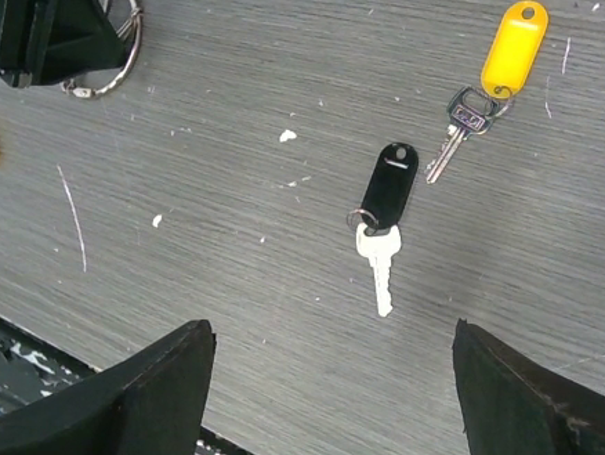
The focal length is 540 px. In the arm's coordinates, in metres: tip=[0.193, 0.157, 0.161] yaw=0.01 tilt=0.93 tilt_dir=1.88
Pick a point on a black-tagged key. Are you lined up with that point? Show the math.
Black-tagged key: at (388, 194)
Spot straight below the gripper: (440, 303)
Gap right in the picture ≈ -0.026 m
Gap up in the picture ≈ 0.058 m
Picture right, in the arm's axes = (cos(yaw), sin(yaw)) = (cos(0.01), sin(0.01)) = (1.000, 0.010)
Picture up, in the arm's axes = (-sin(yaw), cos(yaw)) = (-0.010, 1.000)
Move = gap right × picture right + gap up × picture up = -0.026 × (1.000, 0.010) + 0.058 × (-0.010, 1.000) = (-0.027, 0.058) m
Goal = tip + move = (0.193, 0.157) + (-0.027, 0.058) = (0.166, 0.215) m
Distance to move = √((-0.027)² + 0.058²) = 0.064 m
Lined up (within 0.02 m)? 0.064 ≥ 0.02, so no
